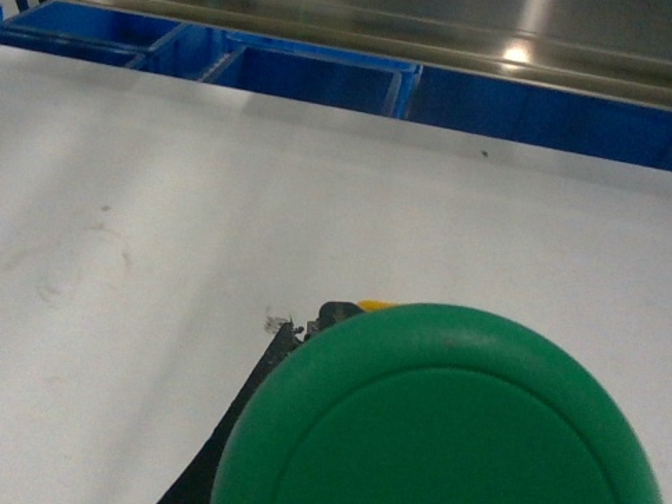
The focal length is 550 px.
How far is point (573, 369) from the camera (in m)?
0.067
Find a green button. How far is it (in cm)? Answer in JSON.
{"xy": [437, 442], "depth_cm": 6.3}
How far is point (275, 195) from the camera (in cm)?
42.0
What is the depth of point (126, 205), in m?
0.404
